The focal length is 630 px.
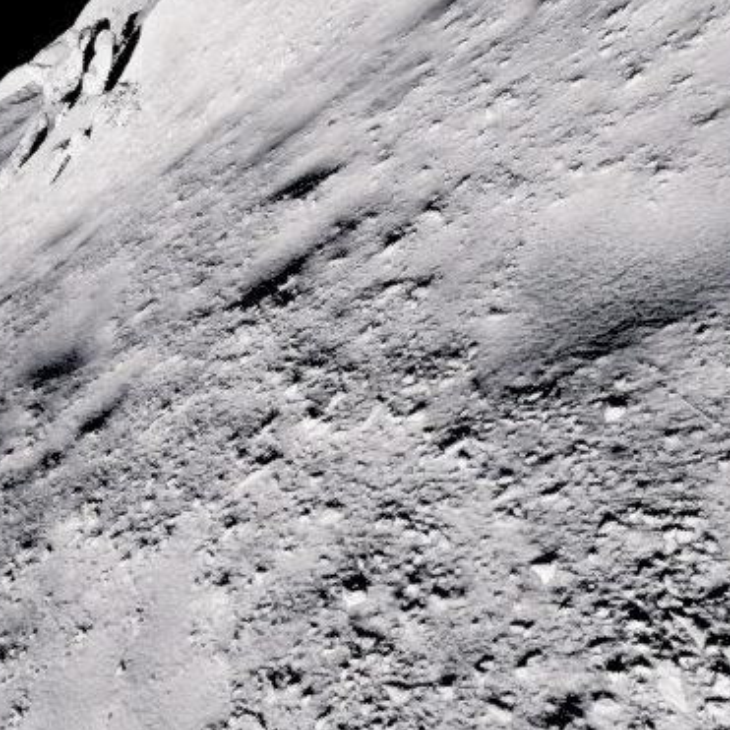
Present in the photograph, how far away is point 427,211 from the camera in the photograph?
322 centimetres

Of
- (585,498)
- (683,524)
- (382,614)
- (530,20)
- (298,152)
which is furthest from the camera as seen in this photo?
(298,152)

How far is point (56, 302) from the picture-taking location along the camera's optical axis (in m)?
6.40

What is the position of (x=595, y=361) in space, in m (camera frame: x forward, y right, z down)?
(1.95, 0.73, -0.01)

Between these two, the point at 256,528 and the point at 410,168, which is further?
the point at 410,168

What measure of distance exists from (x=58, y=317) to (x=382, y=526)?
16.2ft

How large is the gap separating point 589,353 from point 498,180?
132 cm

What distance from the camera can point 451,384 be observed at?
228 centimetres

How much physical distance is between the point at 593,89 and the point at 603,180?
0.75m

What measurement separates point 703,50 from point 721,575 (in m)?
2.36

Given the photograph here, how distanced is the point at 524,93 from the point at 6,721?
377 centimetres

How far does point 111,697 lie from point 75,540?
42.8 inches

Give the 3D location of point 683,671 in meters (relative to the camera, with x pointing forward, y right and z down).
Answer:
(1.24, 0.68, 0.66)

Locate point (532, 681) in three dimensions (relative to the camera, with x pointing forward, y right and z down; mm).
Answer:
(1410, 401, 759)

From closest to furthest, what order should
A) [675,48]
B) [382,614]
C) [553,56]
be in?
1. [382,614]
2. [675,48]
3. [553,56]

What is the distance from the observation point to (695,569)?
4.47 feet

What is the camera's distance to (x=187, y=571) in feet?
8.09

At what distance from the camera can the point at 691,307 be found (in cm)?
187

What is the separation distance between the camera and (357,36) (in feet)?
20.0

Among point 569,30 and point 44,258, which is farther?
point 44,258

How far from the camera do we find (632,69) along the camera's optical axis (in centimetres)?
295

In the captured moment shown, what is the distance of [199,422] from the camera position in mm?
3194

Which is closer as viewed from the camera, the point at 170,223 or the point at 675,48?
the point at 675,48
